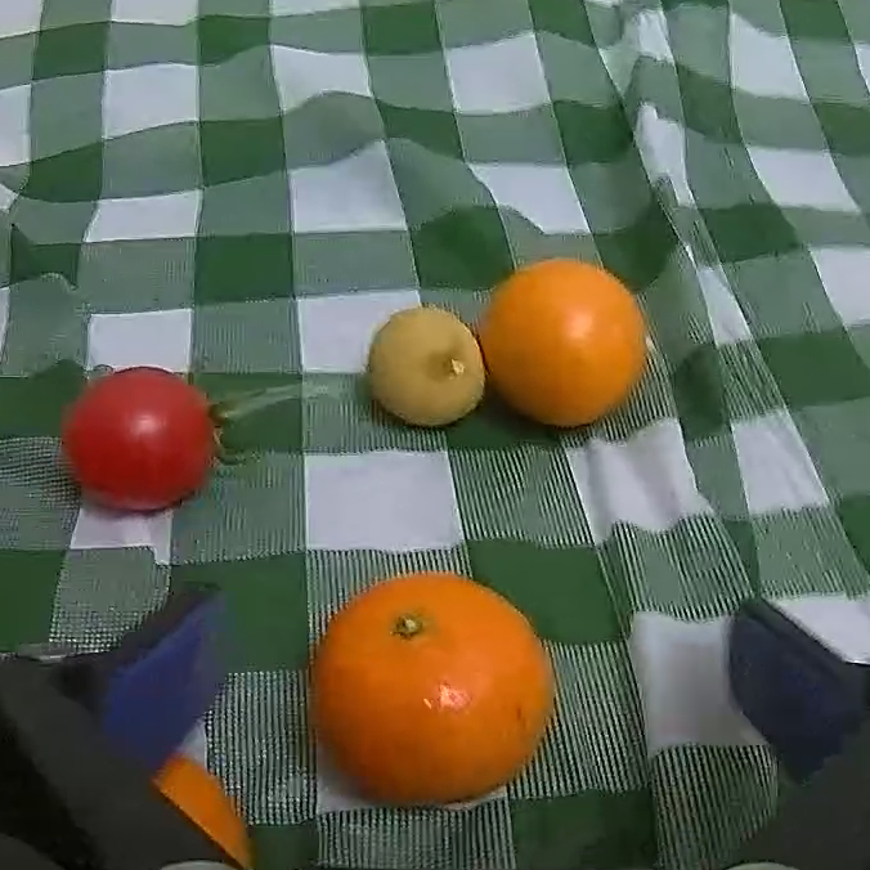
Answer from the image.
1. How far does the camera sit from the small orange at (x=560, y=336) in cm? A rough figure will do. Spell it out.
twenty-one centimetres
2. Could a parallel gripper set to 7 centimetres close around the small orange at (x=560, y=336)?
yes
